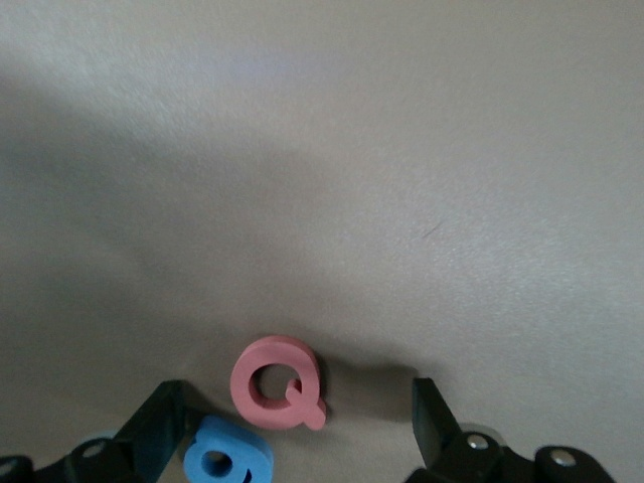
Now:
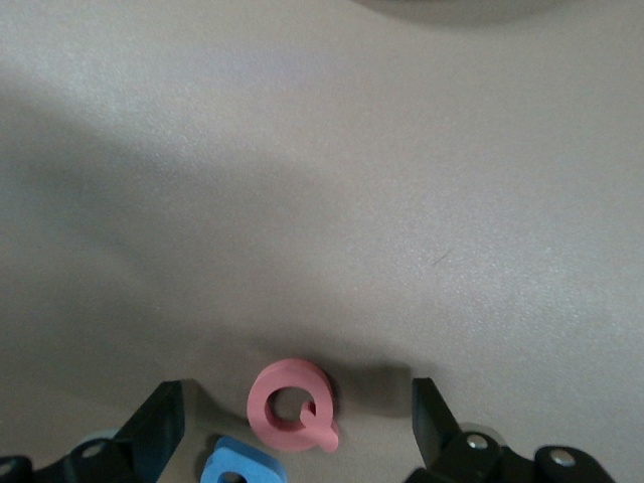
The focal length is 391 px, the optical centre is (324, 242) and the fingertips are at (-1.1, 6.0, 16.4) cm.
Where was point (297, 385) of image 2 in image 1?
[282, 362]
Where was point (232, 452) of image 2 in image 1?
[217, 430]
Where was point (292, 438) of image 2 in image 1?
[277, 416]
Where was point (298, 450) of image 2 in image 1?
[284, 428]
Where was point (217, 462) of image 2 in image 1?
[201, 441]
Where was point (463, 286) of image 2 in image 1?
[455, 259]
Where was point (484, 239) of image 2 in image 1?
[477, 211]
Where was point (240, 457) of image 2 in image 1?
[225, 436]
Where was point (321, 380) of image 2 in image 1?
[308, 358]
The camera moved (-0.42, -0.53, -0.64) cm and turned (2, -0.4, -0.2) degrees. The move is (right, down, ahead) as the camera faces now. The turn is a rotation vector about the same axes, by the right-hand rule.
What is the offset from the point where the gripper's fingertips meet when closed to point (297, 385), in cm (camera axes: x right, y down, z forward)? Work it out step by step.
Match in image 1: (282, 362)
Lens distortion: small
With the camera's turn undone = (282, 362) rotated by (-2, 0.4, 0.2) degrees = (284, 377)
Shift in x = 284 - 297 = -13 px
Pixels from centre = 284 - 324 = -40 px
Depth = (focal length × move right - pixels from centre × move ahead) / shift = (391 × (-0.42) - (-40) × (-0.64)) / (-13) = (-164.22 - 25.6) / (-13) = -189.82 / (-13) = 14.6 cm
Right of the camera = (x - centre x) × depth / focal length = (297 - 324) × 14.6 / 391 = -1.0 cm
Down from the camera = (y - centre y) × depth / focal length = (385 - 242) × 14.6 / 391 = 5.3 cm
From the fingertips = (right, down, depth) - fingertips = (-1.0, 5.3, 14.6) - (-1.1, 6.0, 16.4) = (0.1, -0.7, -1.8) cm
Would closing now pinch that exact spot? yes
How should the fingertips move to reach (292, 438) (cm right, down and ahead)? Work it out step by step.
Match in image 1: (277, 416)
Lens distortion: small
With the camera's turn undone = (277, 416) rotated by (-2, 0.4, 0.2) degrees = (278, 432)
Shift in x = 278 - 292 = -14 px
Pixels from centre = 278 - 324 = -46 px
Depth = (focal length × move right - pixels from centre × move ahead) / shift = (391 × (-0.42) - (-46) × (-0.64)) / (-14) = (-164.22 - 29.44) / (-14) = -193.66 / (-14) = 13.8 cm
Right of the camera = (x - centre x) × depth / focal length = (292 - 324) × 13.8 / 391 = -1.1 cm
Down from the camera = (y - centre y) × depth / focal length = (438 - 242) × 13.8 / 391 = 6.9 cm
From the fingertips = (right, down, depth) - fingertips = (-1.1, 6.9, 13.8) - (-1.1, 6.0, 16.4) = (0.0, 0.9, -2.6) cm
Would closing now pinch that exact spot? maybe
